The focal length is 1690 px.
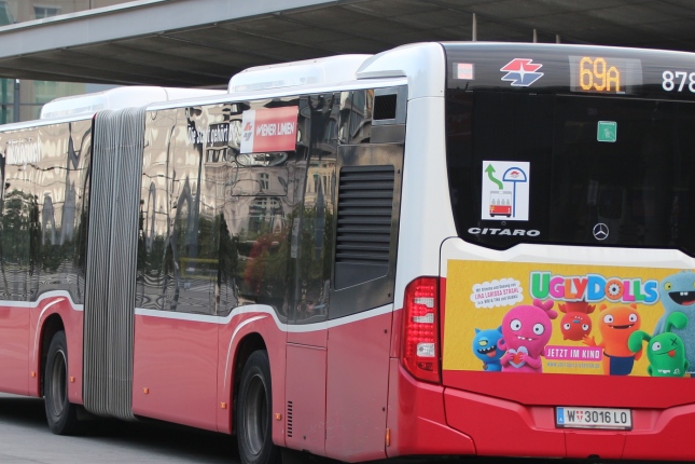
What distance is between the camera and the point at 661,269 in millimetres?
11251

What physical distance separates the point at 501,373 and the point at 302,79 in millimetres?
3016

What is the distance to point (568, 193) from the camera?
11142 millimetres

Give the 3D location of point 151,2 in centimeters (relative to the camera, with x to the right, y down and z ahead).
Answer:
(-239, -279, 2057)

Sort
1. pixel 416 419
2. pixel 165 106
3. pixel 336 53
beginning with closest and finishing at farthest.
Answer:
pixel 416 419, pixel 165 106, pixel 336 53

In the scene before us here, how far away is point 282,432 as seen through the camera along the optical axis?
12243 millimetres

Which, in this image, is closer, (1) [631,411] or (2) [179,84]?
(1) [631,411]

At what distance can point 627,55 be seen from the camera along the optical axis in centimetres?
1140

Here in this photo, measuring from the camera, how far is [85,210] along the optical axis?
15835 mm

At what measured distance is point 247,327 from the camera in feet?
42.2

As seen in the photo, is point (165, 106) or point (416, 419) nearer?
point (416, 419)

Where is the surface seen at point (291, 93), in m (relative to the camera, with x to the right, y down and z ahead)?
(-0.42, -1.03, 12.54)

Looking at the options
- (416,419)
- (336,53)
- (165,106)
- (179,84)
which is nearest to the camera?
(416,419)

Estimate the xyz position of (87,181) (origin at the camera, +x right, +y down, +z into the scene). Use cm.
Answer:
(-244, -47, 1589)

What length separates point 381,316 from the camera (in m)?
11.1

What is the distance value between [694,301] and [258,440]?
3541 millimetres

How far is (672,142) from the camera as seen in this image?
11436mm

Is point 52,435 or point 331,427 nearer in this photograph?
point 331,427

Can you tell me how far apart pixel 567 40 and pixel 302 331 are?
8.42m

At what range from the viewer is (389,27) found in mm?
19430

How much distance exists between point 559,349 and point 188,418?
3.89 m

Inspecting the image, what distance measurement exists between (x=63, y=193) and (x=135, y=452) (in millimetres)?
2905

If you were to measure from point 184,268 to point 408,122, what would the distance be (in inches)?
140
